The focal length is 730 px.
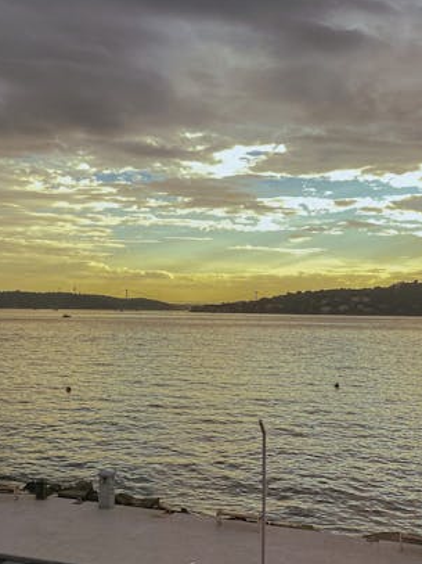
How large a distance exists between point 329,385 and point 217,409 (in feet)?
70.8

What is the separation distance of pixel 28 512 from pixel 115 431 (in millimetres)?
27457

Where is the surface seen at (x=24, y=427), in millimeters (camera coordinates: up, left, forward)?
(-9819, 12555, 47696)

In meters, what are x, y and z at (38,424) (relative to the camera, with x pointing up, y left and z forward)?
(-9.89, 11.93, 49.02)

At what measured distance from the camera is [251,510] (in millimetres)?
28678

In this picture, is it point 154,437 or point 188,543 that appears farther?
point 154,437

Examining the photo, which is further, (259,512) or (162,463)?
(162,463)

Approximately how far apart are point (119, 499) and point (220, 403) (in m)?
38.5

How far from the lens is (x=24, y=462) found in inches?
1465

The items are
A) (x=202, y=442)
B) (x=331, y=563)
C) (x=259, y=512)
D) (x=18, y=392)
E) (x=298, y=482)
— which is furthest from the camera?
(x=18, y=392)

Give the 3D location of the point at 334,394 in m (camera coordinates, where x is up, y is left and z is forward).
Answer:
(-10.75, -11.65, 69.45)

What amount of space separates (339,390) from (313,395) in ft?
19.4

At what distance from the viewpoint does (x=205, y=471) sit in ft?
118

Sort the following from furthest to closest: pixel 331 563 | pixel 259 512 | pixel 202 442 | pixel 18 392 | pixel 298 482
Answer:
pixel 18 392, pixel 202 442, pixel 298 482, pixel 259 512, pixel 331 563

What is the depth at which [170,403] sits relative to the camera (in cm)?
6083

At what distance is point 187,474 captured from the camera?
35119 mm

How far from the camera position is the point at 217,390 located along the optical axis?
70632 millimetres

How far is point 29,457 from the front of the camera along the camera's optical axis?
1507 inches

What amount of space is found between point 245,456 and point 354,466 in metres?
5.86

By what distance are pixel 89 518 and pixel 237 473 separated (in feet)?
57.3

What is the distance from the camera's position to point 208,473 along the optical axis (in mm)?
35595

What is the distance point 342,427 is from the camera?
5108 cm

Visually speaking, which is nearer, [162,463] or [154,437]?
[162,463]
